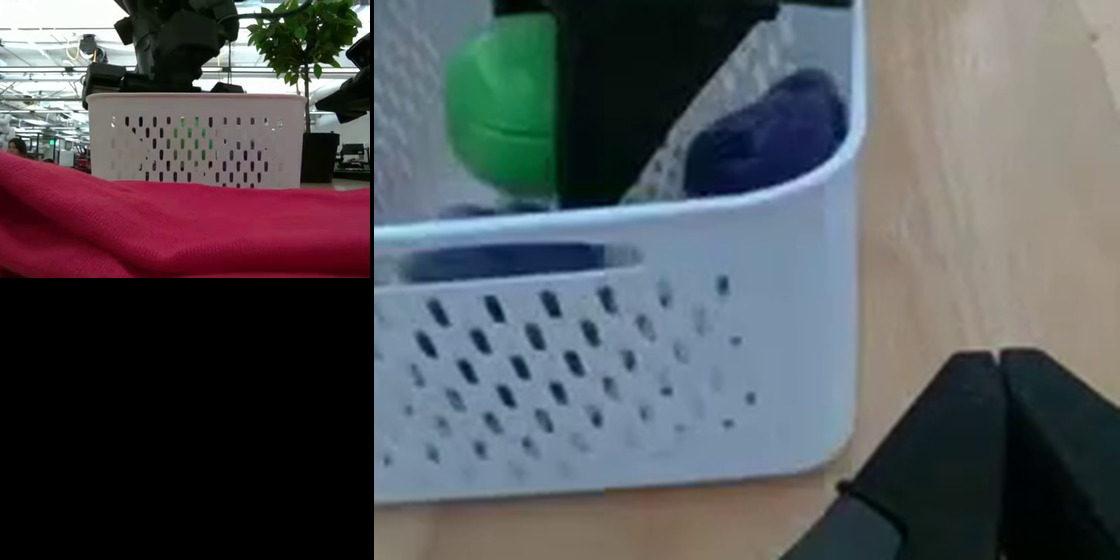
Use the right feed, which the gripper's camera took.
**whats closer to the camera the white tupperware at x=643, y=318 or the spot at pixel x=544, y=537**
white tupperware at x=643, y=318

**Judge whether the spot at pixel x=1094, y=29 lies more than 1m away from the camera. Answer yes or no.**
no

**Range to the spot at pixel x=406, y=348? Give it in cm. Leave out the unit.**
23.2

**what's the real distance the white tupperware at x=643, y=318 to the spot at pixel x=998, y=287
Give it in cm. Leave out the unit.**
11.3

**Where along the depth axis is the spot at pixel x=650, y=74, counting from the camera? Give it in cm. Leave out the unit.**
26.7

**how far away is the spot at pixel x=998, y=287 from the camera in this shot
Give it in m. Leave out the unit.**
0.296

